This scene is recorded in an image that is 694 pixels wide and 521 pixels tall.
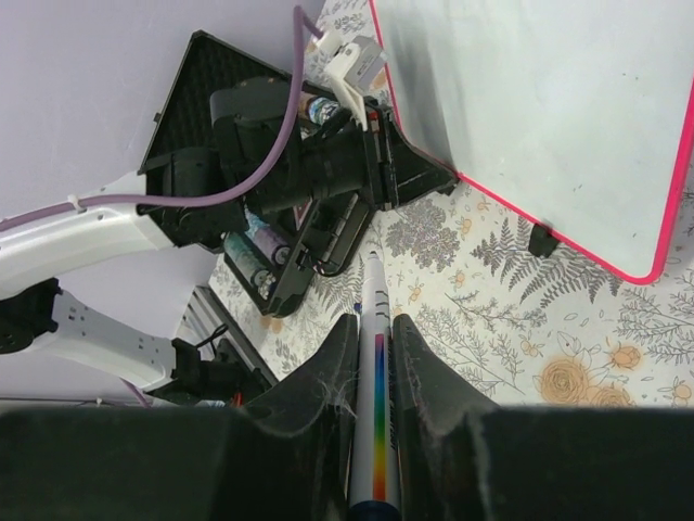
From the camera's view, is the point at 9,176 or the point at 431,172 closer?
the point at 431,172

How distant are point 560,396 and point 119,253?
411 millimetres

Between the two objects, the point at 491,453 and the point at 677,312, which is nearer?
the point at 491,453

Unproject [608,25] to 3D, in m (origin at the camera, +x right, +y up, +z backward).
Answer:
(0.142, 0.127, -0.244)

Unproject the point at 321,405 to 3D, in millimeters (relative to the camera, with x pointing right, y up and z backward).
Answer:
(-4, -24, -78)

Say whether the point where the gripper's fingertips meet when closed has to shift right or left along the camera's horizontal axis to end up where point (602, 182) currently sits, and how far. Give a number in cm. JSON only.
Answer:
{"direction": "right", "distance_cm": 16.7}

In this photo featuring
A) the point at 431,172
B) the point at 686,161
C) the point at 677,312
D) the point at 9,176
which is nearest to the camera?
the point at 686,161

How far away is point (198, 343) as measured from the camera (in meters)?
0.919

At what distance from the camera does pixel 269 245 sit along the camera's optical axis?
69.2 cm

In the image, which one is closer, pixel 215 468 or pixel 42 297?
pixel 215 468

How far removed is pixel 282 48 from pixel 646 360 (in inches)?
33.40

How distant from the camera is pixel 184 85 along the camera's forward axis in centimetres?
82.9

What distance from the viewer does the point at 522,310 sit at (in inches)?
16.99

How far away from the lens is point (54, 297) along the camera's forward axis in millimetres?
529

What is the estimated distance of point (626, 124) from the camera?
0.879ft

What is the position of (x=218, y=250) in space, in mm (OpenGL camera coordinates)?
(-225, 18, -843)

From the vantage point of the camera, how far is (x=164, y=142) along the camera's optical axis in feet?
2.794

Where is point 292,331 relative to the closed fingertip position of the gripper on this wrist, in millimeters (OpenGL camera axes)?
(-91, -87, -563)

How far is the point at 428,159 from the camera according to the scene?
48.1 centimetres

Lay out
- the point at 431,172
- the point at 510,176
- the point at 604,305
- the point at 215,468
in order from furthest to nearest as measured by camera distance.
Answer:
the point at 431,172 > the point at 510,176 > the point at 604,305 > the point at 215,468

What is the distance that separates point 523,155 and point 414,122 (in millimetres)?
172

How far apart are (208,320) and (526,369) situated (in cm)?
68.0

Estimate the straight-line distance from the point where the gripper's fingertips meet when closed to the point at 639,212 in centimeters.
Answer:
24.0

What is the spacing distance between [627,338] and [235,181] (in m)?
0.347

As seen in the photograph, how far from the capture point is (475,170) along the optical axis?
1.509 ft

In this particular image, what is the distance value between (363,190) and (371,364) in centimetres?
36.3

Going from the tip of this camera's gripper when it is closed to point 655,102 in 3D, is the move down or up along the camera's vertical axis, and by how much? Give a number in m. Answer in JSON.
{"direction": "up", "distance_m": 0.106}
